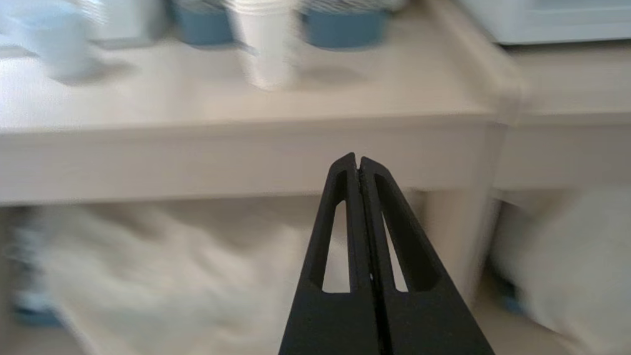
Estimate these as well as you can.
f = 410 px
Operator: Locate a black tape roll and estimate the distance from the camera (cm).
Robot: black tape roll not found
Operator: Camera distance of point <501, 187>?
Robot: 47.3 centimetres
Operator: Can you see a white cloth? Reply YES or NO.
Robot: YES
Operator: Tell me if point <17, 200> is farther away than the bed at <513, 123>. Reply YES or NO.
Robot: not in the image
